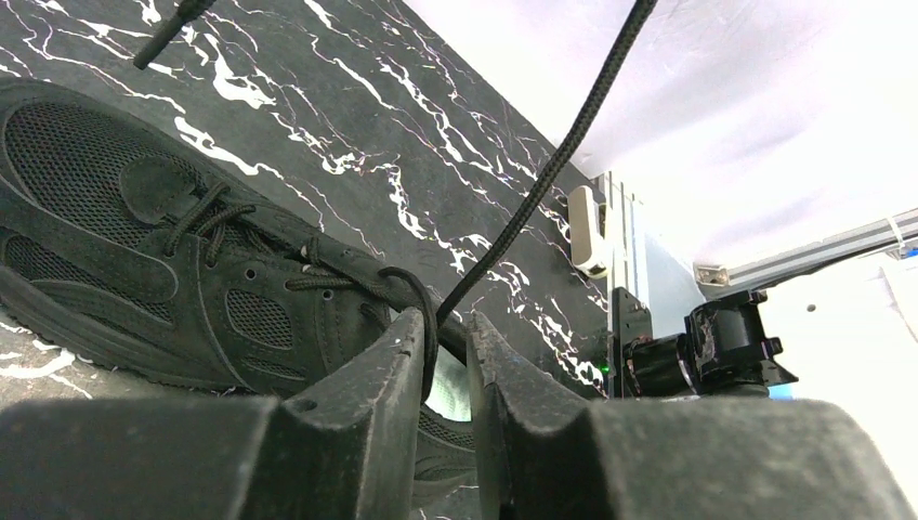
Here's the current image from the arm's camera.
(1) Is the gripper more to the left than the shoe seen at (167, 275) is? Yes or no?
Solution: no
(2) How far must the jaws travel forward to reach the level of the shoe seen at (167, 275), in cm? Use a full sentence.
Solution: Only counting the approach direction, the shoe seen at (167, 275) is forward of the fingertip plane by 2.6 cm.
